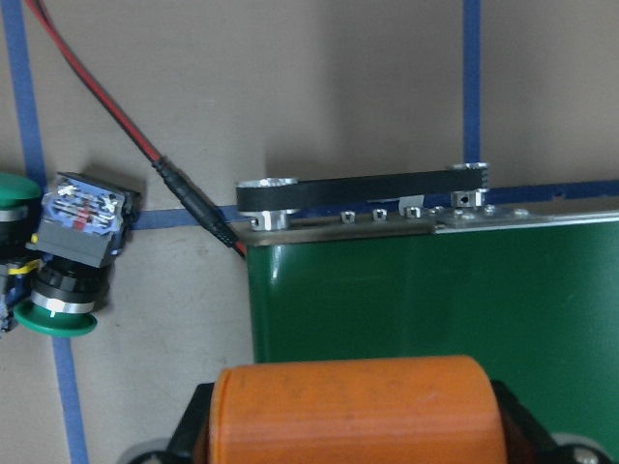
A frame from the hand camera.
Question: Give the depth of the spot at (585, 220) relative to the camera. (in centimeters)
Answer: 19.5 centimeters.

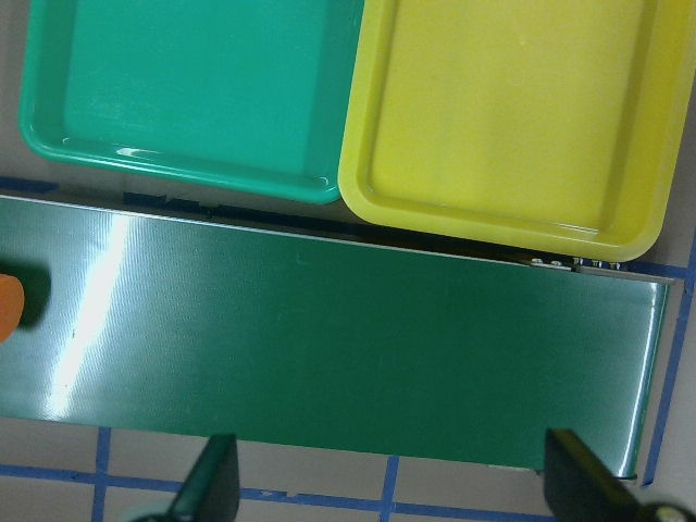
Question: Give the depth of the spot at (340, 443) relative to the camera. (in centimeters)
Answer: 36.5 centimeters.

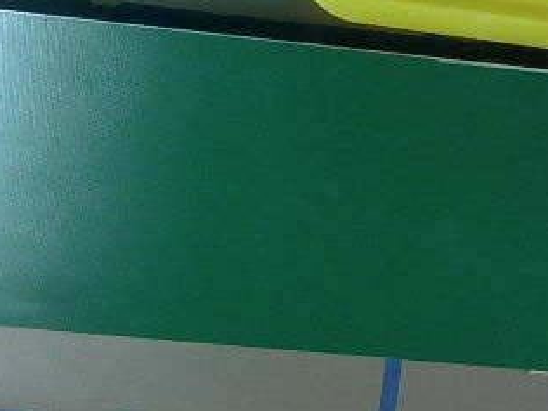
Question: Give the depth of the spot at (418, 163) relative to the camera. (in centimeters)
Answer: 38.5 centimeters.

